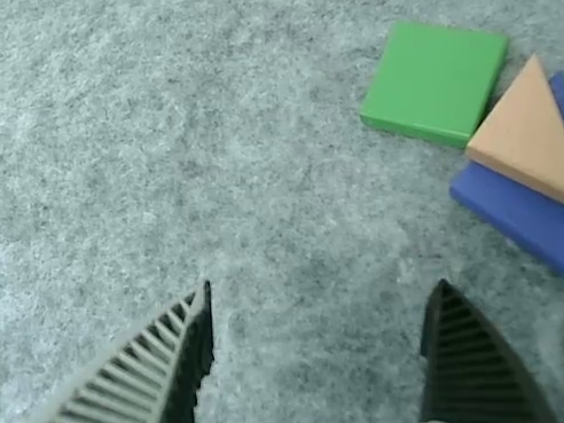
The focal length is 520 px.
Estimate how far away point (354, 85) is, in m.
0.179
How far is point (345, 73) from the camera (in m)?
0.182
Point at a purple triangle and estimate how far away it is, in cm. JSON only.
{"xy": [561, 235], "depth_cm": 13.8}
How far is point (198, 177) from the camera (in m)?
0.185
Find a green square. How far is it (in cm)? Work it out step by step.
Position in the image: (433, 80)
Edges: (415, 135), (451, 27)
Size in pixels = √((451 − 415)² + (135 − 27)²) = 114 px
Real size ≈ 3.7 cm
Distance from the camera = focal length × real size ÷ size in pixels = 520 × 3.7 ÷ 114 = 16.9 cm
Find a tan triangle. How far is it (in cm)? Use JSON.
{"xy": [523, 142], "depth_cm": 14.2}
